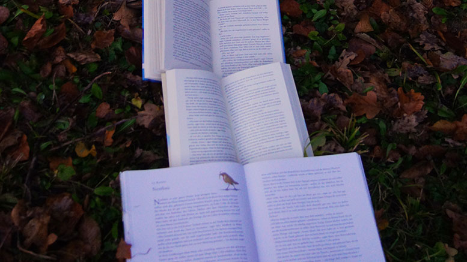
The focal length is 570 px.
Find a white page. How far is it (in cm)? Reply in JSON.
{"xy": [262, 114], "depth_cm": 99.8}
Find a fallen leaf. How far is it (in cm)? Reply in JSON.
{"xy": [90, 235], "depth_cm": 88.1}
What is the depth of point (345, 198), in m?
0.931
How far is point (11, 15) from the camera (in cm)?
104.8
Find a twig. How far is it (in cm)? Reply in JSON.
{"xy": [46, 129], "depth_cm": 95.2}
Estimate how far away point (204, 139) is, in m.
0.961
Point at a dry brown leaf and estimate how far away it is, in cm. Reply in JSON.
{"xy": [63, 214], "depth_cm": 87.8}
